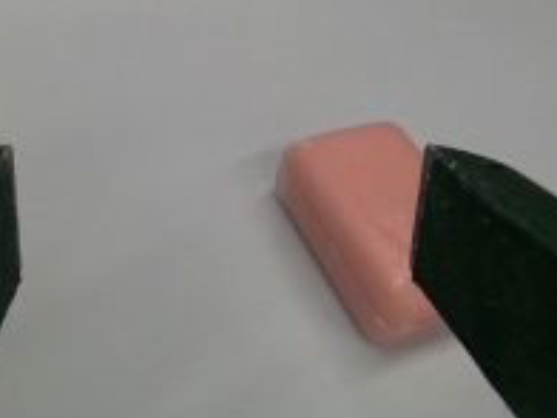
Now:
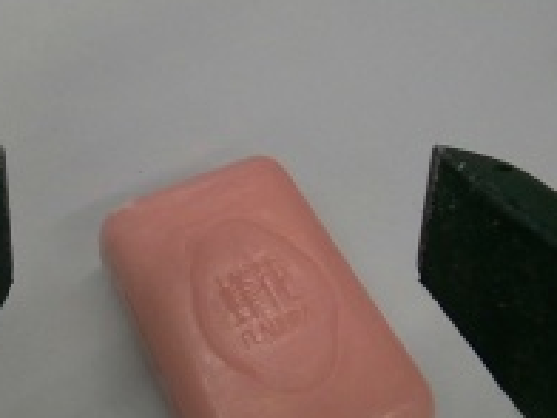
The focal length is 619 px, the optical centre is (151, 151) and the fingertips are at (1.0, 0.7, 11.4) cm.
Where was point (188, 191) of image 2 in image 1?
[341, 137]
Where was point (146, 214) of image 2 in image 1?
[316, 147]
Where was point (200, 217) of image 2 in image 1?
[350, 154]
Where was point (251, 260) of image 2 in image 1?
[385, 184]
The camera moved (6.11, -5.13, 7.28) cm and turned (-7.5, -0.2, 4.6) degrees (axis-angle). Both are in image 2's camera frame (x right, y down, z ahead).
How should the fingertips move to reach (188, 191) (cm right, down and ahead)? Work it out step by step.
Same point in image 1: (341, 137)
Lens distortion: small
Corrected for the turn = (341, 137) rotated by (7.5, 0.2, -4.6) degrees = (341, 40)
Shift in x = 341 - 188 = 153 px
Pixels from centre = 341 - 151 = 190 px
Depth = (focal length * move right - pixels from centre * move ahead) / shift = (619 * 6.11 - 190 * 7.28) / 153 = (3782.09 - 1383.2) / 153 = 2398.89 / 153 = 15.7 cm
Right of the camera = (x - centre x) * depth / focal length = (188 - 151) * 15.7 / 619 = 0.9 cm
Down from the camera = (y - centre y) * depth / focal length = (191 - 151) * 15.7 / 619 = 1.0 cm
From the fingertips = (right, down, depth) - fingertips = (0.9, 1.0, 15.7) - (1.0, 0.7, 11.4) = (-0.1, 0.3, 4.3) cm
Would the fingertips close on that exact spot? no
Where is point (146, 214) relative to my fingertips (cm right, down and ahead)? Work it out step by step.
Same point in image 1: (316, 147)
Lens distortion: small
Corrected for the turn = (316, 147) rotated by (7.5, 0.2, -4.6) degrees = (316, 52)
Shift in x = 316 - 146 = 170 px
Pixels from centre = 316 - 151 = 165 px
Depth = (focal length * move right - pixels from centre * move ahead) / shift = (619 * 6.11 - 165 * 7.28) / 170 = (3782.09 - 1201.2) / 170 = 2580.89 / 170 = 15.2 cm
Right of the camera = (x - centre x) * depth / focal length = (146 - 151) * 15.2 / 619 = -0.1 cm
Down from the camera = (y - centre y) * depth / focal length = (214 - 151) * 15.2 / 619 = 1.5 cm
From the fingertips = (right, down, depth) - fingertips = (-0.1, 1.5, 15.2) - (1.0, 0.7, 11.4) = (-1.1, 0.8, 3.8) cm
Would the fingertips close on that exact spot? no
